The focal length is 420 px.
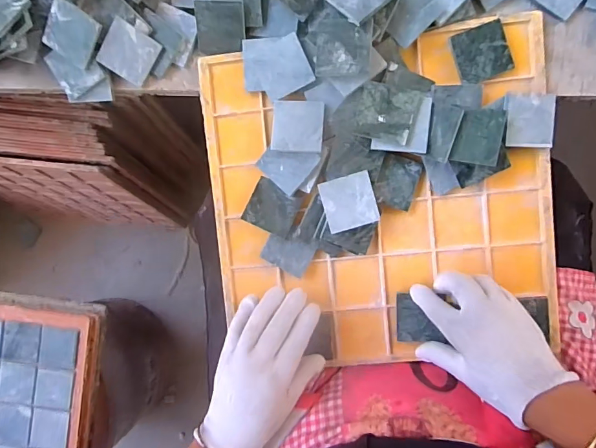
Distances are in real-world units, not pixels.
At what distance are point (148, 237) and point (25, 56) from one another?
0.562 meters

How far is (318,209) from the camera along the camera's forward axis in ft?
1.384

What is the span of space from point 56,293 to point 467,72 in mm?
1004

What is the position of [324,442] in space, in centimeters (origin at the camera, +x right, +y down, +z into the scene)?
(2.4, 19.6, 37.8)

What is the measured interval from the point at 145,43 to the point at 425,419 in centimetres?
44.8

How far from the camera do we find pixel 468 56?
39.7 cm

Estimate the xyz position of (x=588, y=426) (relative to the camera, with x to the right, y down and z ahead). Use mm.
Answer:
(220, 153, 320)

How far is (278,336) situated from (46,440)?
38.5 cm

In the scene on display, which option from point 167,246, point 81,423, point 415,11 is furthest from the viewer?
point 167,246

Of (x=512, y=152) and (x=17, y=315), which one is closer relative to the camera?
(x=512, y=152)

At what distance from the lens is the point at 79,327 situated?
0.553 m

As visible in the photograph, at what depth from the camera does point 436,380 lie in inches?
16.00

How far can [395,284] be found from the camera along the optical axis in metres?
0.429

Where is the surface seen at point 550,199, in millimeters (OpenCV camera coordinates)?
(241, -23, 402)

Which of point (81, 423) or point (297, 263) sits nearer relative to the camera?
point (297, 263)

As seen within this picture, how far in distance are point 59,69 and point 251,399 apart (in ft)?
1.278

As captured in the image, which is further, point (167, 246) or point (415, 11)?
point (167, 246)

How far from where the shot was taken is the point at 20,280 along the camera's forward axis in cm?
101.5

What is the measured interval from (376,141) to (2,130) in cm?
55.2

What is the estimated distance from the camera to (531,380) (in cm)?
32.8

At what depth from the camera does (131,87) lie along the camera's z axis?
45.7 cm

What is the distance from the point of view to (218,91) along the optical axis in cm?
44.3

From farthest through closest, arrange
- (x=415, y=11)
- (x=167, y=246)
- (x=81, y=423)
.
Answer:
1. (x=167, y=246)
2. (x=81, y=423)
3. (x=415, y=11)
